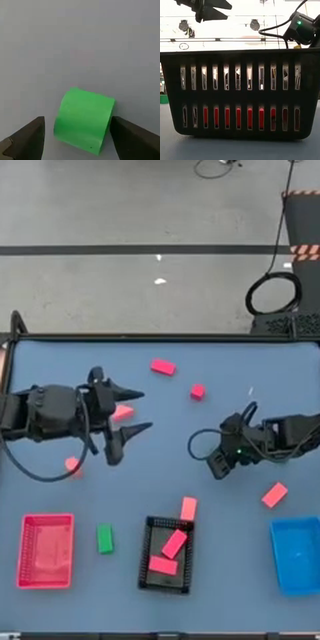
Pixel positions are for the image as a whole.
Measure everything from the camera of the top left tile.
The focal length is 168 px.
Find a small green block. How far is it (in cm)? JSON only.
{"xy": [83, 120], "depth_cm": 9.6}
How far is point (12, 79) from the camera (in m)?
0.134
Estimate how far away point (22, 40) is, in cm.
13.5
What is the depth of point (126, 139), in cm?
8.5
